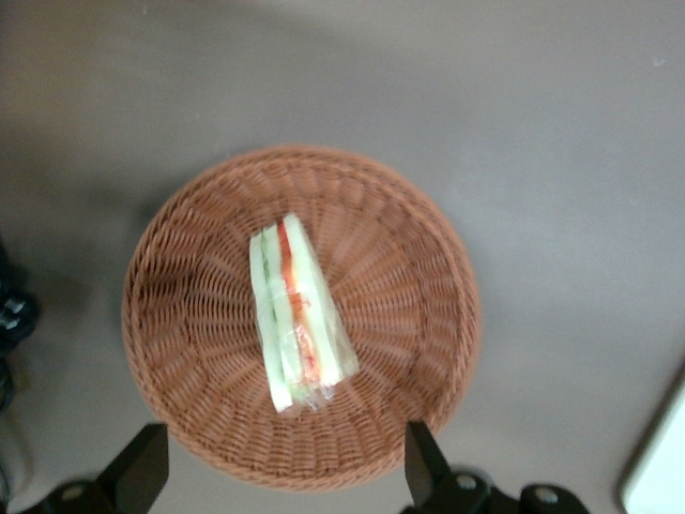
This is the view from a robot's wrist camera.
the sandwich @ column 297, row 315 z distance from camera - 28.9cm.
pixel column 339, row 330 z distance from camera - 30.4cm.
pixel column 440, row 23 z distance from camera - 35.7cm.
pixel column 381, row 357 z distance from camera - 38.3cm.
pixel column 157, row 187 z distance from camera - 37.5cm.
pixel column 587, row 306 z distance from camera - 39.6cm.
